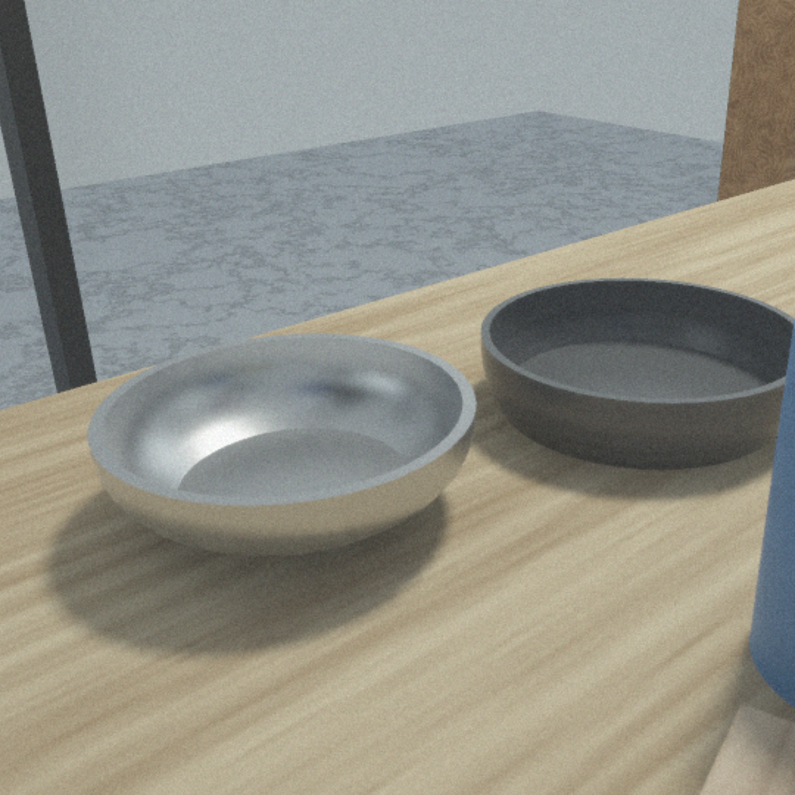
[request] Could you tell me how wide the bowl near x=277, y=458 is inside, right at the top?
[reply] About 8 cm.
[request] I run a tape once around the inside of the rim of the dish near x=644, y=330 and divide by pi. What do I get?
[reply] About 9 cm.
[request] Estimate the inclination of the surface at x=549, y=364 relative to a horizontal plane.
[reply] About 0°.
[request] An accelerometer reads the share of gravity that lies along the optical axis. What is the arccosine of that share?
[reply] About 64°.
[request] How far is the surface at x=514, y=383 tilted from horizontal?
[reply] About 88°.
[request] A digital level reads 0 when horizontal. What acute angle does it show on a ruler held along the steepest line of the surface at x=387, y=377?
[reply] About 70°.
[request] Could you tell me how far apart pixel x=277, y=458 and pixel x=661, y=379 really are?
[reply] About 12 cm.
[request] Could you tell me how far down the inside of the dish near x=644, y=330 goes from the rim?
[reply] About 2 cm.
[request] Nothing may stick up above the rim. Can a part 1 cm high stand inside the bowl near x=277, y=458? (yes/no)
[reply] Yes.
